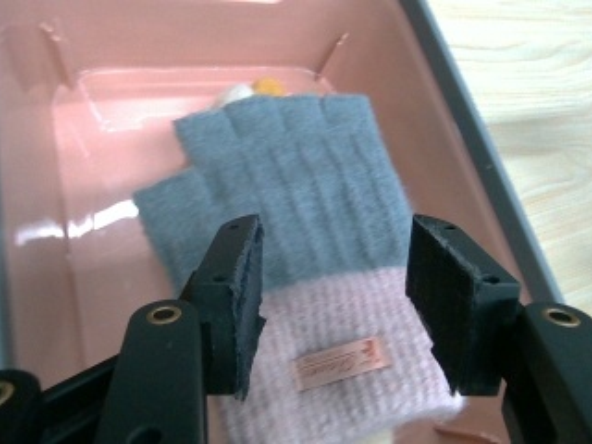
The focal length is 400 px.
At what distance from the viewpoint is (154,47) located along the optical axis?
22.6 centimetres

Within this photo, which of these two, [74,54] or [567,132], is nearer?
[74,54]

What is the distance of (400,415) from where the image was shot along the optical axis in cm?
12.2

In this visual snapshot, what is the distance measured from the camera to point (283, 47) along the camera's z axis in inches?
10.02

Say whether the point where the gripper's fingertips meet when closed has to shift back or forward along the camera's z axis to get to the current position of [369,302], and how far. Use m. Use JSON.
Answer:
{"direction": "forward", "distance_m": 0.023}

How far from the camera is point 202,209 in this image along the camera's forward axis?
0.158m

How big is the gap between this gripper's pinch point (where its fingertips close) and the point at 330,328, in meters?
0.032

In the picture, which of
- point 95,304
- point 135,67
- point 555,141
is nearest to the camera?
point 95,304

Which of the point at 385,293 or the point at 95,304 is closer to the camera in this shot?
the point at 385,293

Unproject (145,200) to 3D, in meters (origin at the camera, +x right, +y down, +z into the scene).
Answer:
(-0.061, -0.009, 0.162)

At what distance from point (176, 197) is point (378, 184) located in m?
0.082

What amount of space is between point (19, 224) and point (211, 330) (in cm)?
10.0

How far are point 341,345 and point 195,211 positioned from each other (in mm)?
75

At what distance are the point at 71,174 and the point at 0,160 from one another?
0.269 feet

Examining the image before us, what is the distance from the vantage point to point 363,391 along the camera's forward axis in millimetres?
122

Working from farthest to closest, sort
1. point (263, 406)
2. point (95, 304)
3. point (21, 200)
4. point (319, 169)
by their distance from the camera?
point (95, 304), point (319, 169), point (21, 200), point (263, 406)

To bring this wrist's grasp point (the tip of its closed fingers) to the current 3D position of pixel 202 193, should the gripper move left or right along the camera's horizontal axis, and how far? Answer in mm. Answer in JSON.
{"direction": "left", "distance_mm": 49}

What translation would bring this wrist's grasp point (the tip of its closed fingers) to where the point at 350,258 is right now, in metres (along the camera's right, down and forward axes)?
(0.009, 0.006, 0.032)

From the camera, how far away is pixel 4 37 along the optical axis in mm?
154

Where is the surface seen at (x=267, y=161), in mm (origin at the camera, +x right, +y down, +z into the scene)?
(-12, -26, 173)

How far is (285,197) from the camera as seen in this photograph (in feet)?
0.522

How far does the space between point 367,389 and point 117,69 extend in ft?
0.709

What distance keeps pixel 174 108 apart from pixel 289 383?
0.177m

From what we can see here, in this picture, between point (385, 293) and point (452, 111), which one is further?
point (452, 111)

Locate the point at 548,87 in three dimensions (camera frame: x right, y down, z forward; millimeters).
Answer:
(236, -126, 369)

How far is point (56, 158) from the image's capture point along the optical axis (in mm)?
204

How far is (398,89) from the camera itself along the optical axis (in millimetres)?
227
